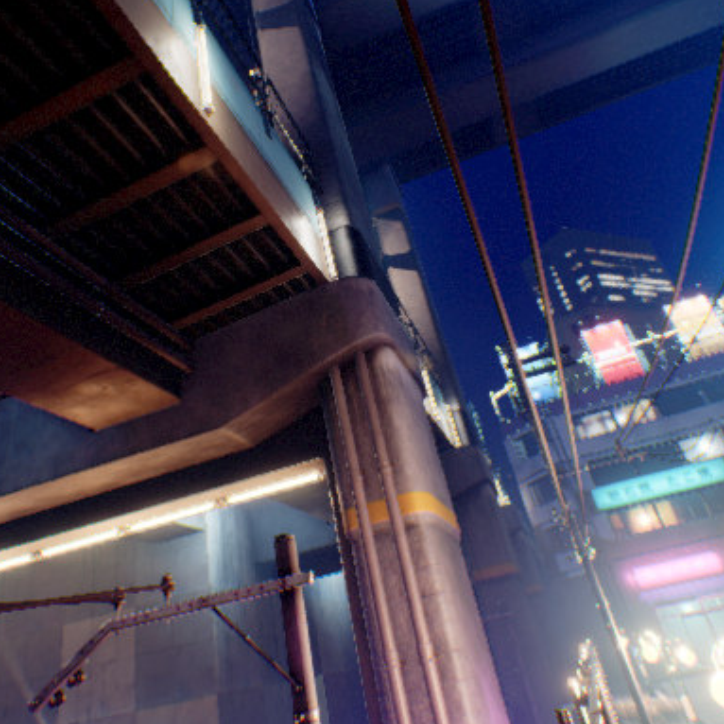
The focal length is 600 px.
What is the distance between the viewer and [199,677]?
2061 cm

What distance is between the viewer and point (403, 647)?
10.0 m

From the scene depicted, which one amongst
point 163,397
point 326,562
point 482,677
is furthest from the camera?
point 326,562

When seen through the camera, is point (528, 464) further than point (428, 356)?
Yes

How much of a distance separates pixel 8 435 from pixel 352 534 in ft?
26.3

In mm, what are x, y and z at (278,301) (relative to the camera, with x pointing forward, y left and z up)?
(12737, 1805, 1350)

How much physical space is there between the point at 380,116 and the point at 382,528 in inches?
882

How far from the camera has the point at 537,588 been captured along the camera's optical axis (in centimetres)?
3516

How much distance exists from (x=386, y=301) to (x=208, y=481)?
5.29m

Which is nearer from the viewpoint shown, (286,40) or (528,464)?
(286,40)

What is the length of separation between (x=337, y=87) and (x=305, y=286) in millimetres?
18722

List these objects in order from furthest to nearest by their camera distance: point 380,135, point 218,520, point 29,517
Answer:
point 380,135
point 218,520
point 29,517

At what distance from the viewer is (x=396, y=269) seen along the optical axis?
28652 millimetres

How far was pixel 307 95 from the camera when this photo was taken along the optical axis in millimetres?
14870

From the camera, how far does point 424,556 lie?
34.0 feet

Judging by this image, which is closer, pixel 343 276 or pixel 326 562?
pixel 343 276

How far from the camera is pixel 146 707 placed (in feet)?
68.2

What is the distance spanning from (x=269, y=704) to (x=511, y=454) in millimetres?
26118

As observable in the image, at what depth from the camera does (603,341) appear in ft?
147

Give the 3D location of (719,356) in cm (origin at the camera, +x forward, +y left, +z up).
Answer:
(4051, -2262, 72)

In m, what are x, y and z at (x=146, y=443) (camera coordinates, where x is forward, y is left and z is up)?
(11.94, 4.26, -1.52)

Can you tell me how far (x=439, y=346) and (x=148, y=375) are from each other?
17.2 meters

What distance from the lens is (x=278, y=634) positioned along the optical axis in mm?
25428
